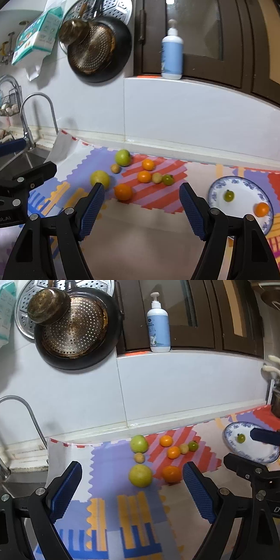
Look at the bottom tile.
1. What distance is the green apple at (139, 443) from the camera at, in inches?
Its depth is about 13.7 inches.
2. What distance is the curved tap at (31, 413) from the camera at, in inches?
Its depth is about 9.7 inches.
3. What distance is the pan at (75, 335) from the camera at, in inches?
Its depth is about 9.5 inches.
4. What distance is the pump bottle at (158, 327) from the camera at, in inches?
Its depth is about 12.2 inches.
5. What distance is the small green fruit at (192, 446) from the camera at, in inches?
Its depth is about 13.4 inches.
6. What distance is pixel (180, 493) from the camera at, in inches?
Its depth is about 9.7 inches.
